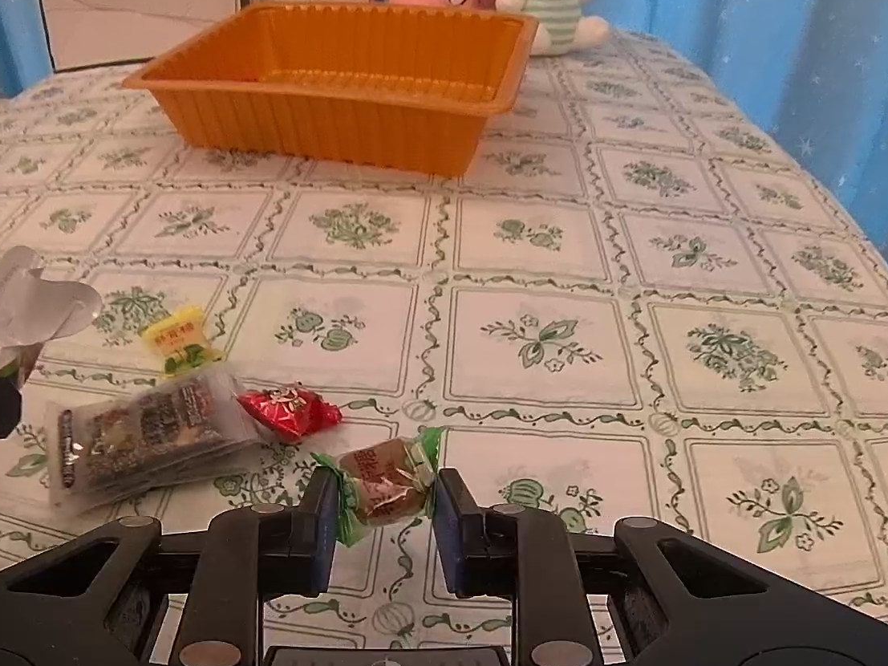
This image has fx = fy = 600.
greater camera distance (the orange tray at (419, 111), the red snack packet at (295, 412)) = the orange tray
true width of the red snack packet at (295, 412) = 0.02 m
